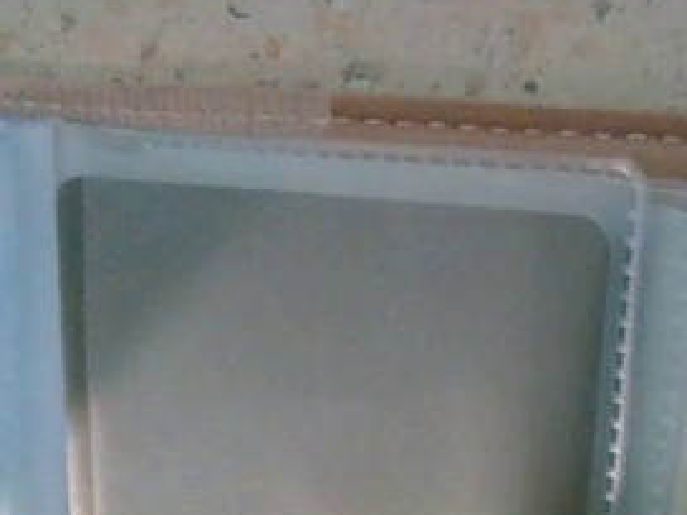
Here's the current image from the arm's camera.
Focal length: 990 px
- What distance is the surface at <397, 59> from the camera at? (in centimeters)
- 10.0 centimeters
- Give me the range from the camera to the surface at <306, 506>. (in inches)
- 3.7 inches
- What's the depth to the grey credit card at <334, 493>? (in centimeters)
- 9.3 centimeters
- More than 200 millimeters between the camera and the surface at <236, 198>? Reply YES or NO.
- NO
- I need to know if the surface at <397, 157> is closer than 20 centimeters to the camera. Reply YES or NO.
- YES
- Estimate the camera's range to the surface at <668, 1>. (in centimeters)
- 8.8 centimeters
